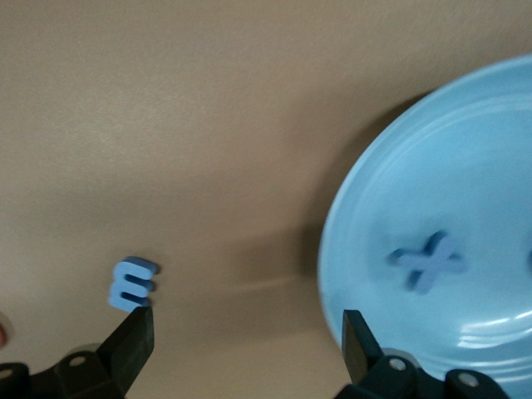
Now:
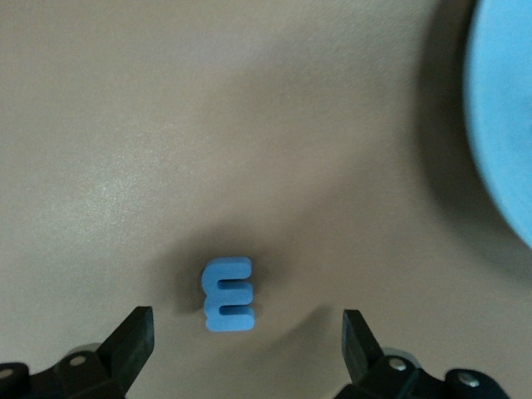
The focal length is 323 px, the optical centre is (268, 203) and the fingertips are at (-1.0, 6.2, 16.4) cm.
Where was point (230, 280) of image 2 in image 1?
[134, 277]
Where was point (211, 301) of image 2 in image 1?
[116, 285]
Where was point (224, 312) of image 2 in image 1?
[124, 296]
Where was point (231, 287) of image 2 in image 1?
[134, 281]
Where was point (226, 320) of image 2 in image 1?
[123, 302]
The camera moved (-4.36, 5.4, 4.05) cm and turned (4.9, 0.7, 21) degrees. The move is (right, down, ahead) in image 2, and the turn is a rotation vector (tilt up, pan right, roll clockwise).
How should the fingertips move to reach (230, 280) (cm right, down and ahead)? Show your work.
Same point in image 1: (134, 277)
Lens distortion: small
Without the rotation = (134, 277) rotated by (-4.9, -0.7, -21) degrees = (167, 352)
Parallax in y = 352 - 280 = 72 px
Pixels from centre = 352 - 203 = 149 px
Depth = (focal length * move down - pixels from centre * move ahead) / parallax = (323 * 5.4 - 149 * 4.05) / 72 = (1744.2 - 603.45) / 72 = 1140.75 / 72 = 15.8 cm
Right of the camera = (x - centre x) * depth / focal length = (230 - 268) * 15.8 / 323 = -1.9 cm
Down from the camera = (y - centre y) * depth / focal length = (280 - 203) * 15.8 / 323 = 3.8 cm
Offset = (right, down, depth) - fingertips = (-1.9, 3.8, 15.8) - (-1.0, 6.2, 16.4) = (-0.9, -2.4, -0.6) cm
Would the fingertips close on that exact spot? no
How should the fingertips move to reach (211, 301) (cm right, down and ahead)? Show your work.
Same point in image 1: (116, 285)
Lens distortion: small
Without the rotation = (116, 285) rotated by (-4.9, -0.7, -21) degrees = (152, 367)
Parallax in y = 367 - 301 = 66 px
Pixels from centre = 367 - 203 = 164 px
Depth = (focal length * move down - pixels from centre * move ahead) / parallax = (323 * 5.4 - 164 * 4.05) / 66 = (1744.2 - 664.2) / 66 = 1080 / 66 = 16.4 cm
Right of the camera = (x - centre x) * depth / focal length = (211 - 268) * 16.4 / 323 = -2.9 cm
Down from the camera = (y - centre y) * depth / focal length = (301 - 203) * 16.4 / 323 = 5.0 cm
Offset = (right, down, depth) - fingertips = (-2.9, 5.0, 16.4) - (-1.0, 6.2, 16.4) = (-1.9, -1.2, 0.0) cm
Would the fingertips close on that exact spot? maybe
